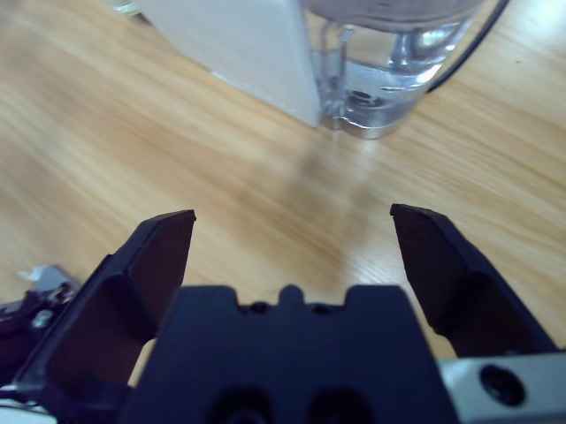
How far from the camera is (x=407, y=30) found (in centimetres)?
10.3

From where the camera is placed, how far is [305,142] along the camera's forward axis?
247mm

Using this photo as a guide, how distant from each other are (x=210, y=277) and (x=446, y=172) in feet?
0.78

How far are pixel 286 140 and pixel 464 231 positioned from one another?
0.17 m

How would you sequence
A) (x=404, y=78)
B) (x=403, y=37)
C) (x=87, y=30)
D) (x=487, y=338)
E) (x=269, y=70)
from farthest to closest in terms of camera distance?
(x=87, y=30) > (x=269, y=70) > (x=404, y=78) > (x=403, y=37) > (x=487, y=338)

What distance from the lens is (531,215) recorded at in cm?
21.1

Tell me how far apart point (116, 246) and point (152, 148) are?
113 mm

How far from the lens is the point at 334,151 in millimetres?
241

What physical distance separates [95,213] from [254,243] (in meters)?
0.19

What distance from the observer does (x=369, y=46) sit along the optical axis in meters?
0.12

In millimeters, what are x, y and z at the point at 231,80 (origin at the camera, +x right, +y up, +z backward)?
(-58, 141, -257)

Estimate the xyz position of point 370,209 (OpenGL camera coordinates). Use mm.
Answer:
(72, 13, -235)

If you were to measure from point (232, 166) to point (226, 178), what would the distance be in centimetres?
1.3

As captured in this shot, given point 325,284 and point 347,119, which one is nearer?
point 347,119

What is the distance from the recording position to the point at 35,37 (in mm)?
313

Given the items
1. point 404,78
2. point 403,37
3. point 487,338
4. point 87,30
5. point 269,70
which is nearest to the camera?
point 487,338

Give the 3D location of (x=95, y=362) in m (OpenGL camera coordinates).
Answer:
(-0.048, -0.034, -0.064)

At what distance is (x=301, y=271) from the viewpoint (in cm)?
24.5

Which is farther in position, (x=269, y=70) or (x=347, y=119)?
(x=347, y=119)

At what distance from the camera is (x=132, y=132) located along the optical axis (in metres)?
0.28

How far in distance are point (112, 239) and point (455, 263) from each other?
319mm

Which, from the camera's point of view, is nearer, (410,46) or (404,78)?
(410,46)

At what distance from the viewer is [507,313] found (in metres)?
0.06
